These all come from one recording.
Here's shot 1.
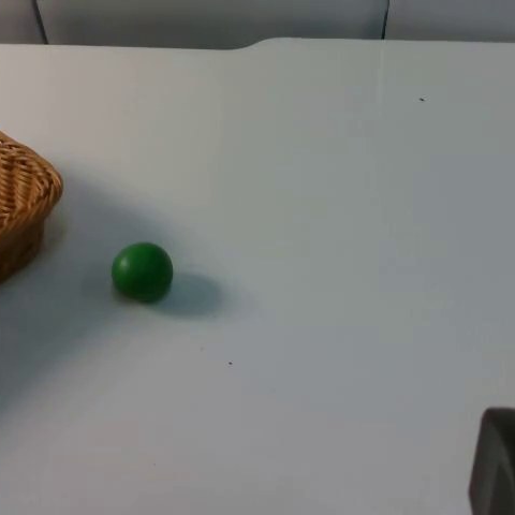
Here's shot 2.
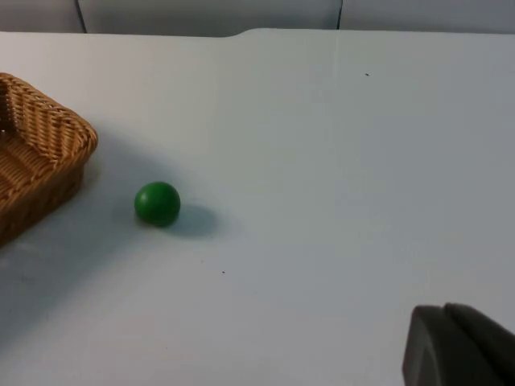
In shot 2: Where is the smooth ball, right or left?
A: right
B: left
B
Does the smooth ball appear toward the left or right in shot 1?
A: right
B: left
B
